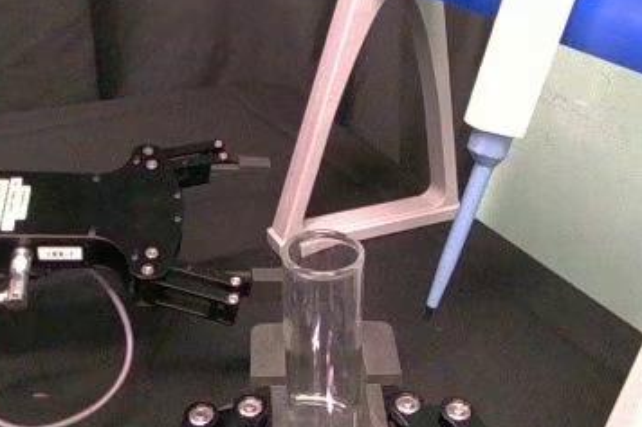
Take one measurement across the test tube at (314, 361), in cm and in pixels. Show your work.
Actual size ≈ 1.6 cm
Opposite edges: (285, 362), (362, 360)
Size in pixels = sqrt((362 - 285)^2 + (362 - 360)^2) = 77 px
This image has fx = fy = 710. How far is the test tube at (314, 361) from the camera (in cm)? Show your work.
Distance from the camera = focal length * actual size / size in pixels = 710 * 1.6 / 77 = 14.8 cm
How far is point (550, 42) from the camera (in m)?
0.315
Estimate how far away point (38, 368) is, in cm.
40.7
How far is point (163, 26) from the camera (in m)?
0.798
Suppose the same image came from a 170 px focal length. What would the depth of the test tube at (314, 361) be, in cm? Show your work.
Distance from the camera = focal length * actual size / size in pixels = 170 * 1.6 / 77 = 3.5 cm
